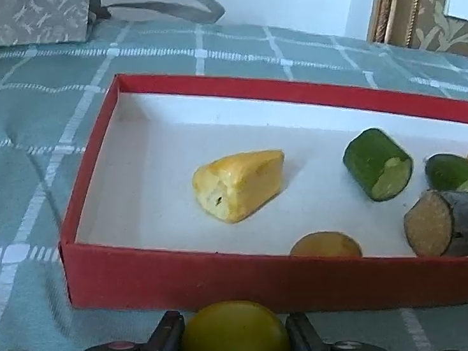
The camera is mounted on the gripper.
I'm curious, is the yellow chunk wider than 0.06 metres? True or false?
False
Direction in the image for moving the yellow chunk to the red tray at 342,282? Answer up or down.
down
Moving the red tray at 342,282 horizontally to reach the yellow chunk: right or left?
left
